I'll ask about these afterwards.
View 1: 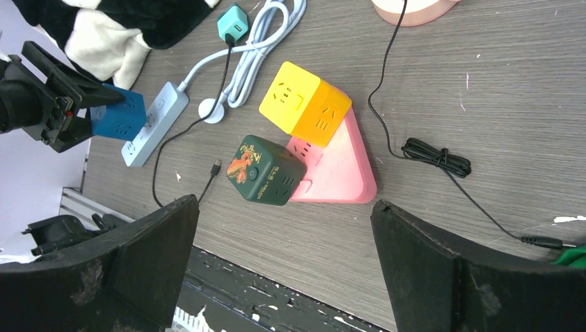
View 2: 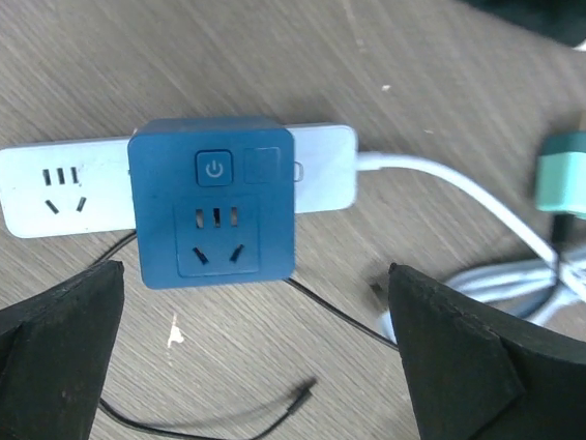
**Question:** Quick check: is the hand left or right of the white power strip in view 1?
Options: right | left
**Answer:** right

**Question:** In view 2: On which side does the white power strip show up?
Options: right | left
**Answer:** left

